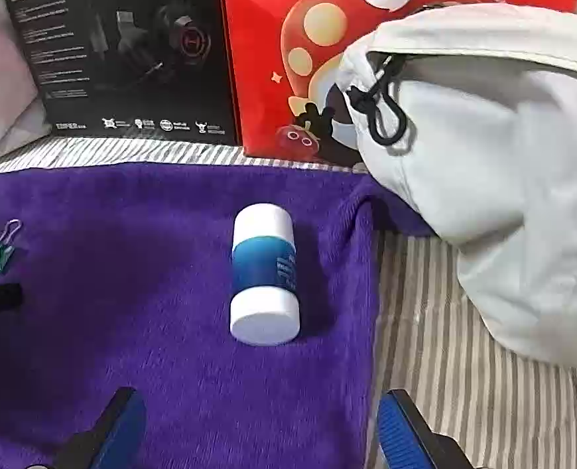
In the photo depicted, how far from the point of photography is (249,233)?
22.8 cm

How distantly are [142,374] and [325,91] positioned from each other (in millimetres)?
211

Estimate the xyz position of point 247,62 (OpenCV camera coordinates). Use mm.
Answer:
(-27, -123, 270)

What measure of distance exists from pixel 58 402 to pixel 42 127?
30.8cm

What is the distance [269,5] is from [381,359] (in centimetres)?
22.4

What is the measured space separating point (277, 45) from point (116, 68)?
15.0cm

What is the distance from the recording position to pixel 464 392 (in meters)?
0.198

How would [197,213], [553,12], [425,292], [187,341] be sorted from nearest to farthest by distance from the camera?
1. [553,12]
2. [187,341]
3. [425,292]
4. [197,213]

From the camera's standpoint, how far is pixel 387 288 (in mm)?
246

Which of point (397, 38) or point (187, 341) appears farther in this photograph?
point (187, 341)

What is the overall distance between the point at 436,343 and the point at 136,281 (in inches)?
7.41

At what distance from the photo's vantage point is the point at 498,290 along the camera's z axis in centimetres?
19.6

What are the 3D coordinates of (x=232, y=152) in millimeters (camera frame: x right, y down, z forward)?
(-47, -71, 341)

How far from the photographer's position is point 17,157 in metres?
0.365

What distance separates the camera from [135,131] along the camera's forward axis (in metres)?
0.356

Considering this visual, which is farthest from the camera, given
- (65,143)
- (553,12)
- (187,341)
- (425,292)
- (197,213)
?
(65,143)

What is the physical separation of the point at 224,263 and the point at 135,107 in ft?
0.602

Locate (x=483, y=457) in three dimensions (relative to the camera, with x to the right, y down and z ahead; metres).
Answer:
(0.105, 0.112, 0.173)

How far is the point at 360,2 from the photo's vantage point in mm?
213

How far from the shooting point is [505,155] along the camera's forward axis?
16.8cm

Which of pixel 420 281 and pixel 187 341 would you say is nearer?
pixel 187 341

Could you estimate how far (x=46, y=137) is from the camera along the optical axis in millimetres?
383

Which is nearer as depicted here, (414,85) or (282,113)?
(414,85)
